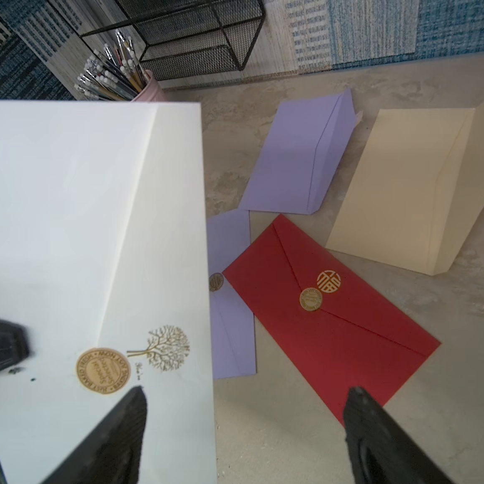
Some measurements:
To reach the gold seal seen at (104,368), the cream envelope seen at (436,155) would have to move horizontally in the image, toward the left.
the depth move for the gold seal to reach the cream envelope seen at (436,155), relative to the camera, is farther
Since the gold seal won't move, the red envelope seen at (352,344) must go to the left in the image to meet it.
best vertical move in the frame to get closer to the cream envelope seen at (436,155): up
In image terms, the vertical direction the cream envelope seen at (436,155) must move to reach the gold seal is down.
